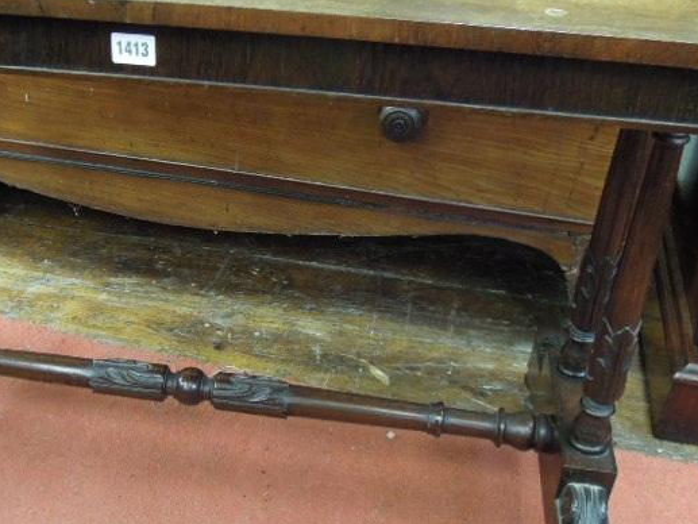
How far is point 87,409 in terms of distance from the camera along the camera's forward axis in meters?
1.66

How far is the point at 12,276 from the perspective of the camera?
6.64ft

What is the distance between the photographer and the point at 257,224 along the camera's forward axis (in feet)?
6.30

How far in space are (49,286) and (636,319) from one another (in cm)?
123

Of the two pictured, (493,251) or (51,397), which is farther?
(493,251)

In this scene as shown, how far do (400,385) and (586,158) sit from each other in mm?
526

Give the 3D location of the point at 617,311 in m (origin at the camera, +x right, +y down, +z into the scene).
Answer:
(0.34, 0.06, 1.29)

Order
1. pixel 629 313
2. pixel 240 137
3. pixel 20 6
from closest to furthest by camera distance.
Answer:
pixel 20 6 → pixel 629 313 → pixel 240 137

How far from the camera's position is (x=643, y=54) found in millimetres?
955

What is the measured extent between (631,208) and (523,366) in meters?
0.51

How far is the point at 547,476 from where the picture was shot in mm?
1518

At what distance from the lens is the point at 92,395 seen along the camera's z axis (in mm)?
1709

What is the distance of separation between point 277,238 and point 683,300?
90 cm

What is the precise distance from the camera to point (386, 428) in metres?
1.65

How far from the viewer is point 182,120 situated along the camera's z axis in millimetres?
1824

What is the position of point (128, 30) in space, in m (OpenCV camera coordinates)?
(-0.23, -0.25, 1.00)

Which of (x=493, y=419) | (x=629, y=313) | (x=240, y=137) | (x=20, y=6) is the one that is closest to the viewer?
(x=20, y=6)

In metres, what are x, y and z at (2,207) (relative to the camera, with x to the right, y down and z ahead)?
(-0.86, -0.14, 2.29)

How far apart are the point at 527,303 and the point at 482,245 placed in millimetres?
260

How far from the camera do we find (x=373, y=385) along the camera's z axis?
1825 millimetres

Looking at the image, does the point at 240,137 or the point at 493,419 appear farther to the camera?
the point at 240,137

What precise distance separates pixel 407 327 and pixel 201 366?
45cm

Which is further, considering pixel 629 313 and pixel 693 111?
pixel 629 313
